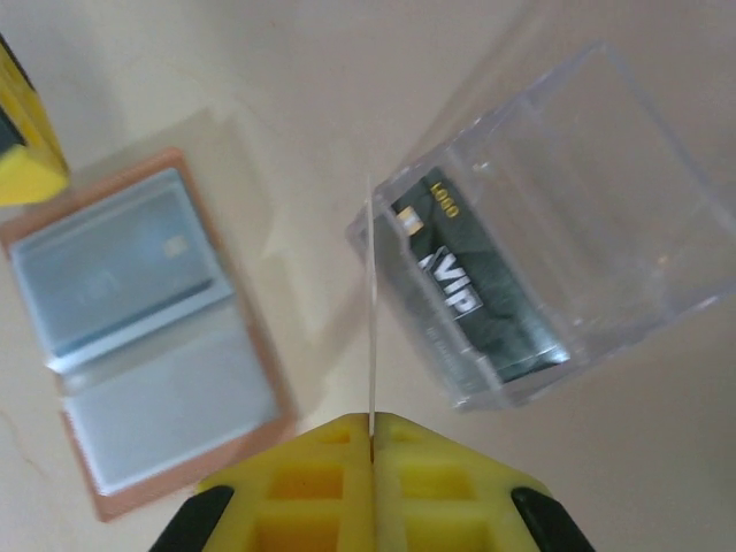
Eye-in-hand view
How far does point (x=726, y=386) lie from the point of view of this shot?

I'd say 0.209 m.

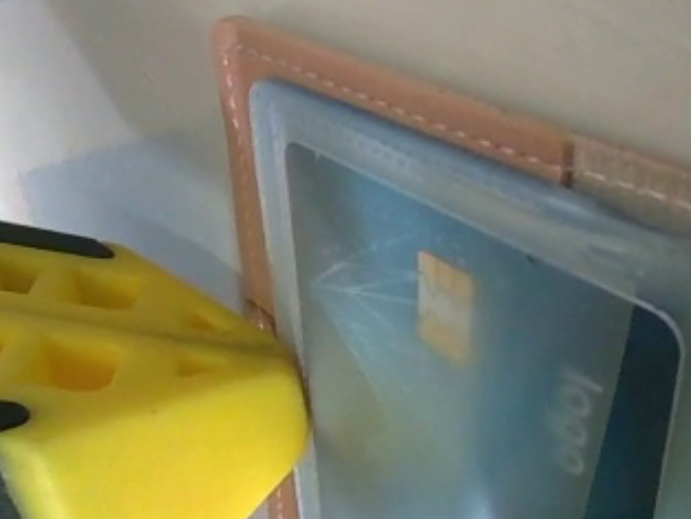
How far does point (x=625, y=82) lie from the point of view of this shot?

I'd say 0.072 m.

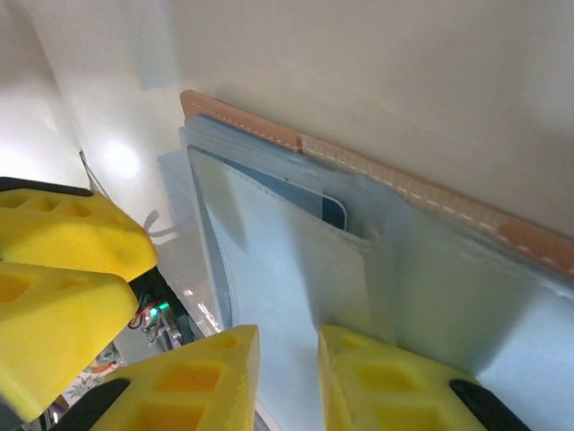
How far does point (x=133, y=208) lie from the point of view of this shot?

I'd say 0.350 m.

